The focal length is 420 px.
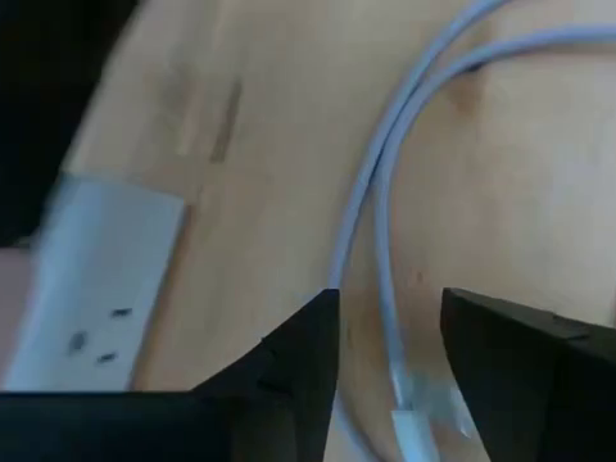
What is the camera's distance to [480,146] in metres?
0.12

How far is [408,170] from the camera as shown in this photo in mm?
125

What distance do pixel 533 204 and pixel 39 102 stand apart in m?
0.12

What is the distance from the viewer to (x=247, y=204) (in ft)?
0.44

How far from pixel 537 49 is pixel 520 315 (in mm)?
91

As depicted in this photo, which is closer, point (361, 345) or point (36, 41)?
point (36, 41)

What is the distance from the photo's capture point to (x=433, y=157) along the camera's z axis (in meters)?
0.12

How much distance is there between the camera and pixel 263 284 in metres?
0.13

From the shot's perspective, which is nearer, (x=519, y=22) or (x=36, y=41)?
(x=36, y=41)

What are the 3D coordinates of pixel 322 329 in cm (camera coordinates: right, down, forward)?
(0.3, 1.9, 7.9)

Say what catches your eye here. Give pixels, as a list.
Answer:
- pale grey cable (381,218)

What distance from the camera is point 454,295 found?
0.10 metres

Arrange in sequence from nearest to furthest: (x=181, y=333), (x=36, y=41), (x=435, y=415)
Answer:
(x=36, y=41), (x=435, y=415), (x=181, y=333)

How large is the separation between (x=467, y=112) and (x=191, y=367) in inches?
4.54

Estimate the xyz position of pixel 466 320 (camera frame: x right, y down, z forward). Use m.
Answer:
(0.034, 0.019, 0.086)

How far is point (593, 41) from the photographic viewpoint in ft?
0.39

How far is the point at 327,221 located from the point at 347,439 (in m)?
0.06

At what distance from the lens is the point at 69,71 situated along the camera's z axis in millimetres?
82
